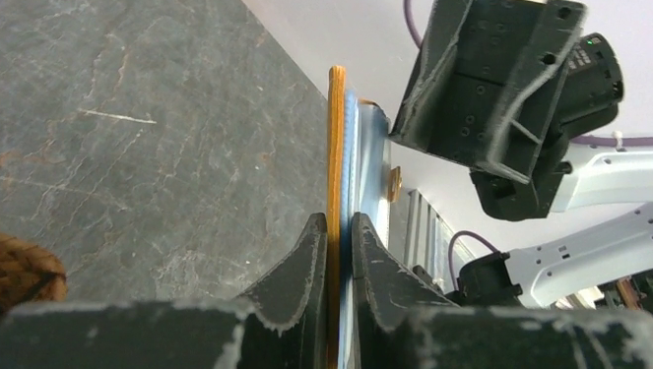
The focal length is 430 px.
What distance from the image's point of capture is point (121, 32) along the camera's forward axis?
1.412 feet

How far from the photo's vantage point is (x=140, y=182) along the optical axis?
0.361 m

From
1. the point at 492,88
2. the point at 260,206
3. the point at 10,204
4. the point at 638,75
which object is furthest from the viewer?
the point at 638,75

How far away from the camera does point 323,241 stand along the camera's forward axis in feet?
0.377

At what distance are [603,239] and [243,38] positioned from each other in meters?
0.526

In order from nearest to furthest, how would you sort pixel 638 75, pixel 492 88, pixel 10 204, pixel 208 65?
1. pixel 492 88
2. pixel 10 204
3. pixel 208 65
4. pixel 638 75

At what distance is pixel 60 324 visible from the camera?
0.036 meters

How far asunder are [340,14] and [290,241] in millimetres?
410

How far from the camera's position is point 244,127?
50.9 cm

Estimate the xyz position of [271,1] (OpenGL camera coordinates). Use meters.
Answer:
(-0.091, 0.304, -0.698)

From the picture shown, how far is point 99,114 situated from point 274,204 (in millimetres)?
194

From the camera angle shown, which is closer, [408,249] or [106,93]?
[106,93]

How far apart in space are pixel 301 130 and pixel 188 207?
256 millimetres

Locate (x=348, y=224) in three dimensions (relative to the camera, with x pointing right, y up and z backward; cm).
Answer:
(0.7, -1.2, -12.7)

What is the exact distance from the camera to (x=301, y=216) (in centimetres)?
50.5

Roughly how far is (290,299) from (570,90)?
0.290 metres

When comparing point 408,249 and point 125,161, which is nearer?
point 125,161

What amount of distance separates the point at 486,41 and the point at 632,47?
1.834ft

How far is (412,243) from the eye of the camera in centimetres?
69.5

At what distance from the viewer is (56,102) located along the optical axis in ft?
1.112

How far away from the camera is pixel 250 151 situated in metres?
0.496

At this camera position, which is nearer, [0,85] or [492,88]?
[492,88]

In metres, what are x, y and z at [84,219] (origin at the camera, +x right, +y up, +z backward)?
(-0.172, -0.025, -0.310)
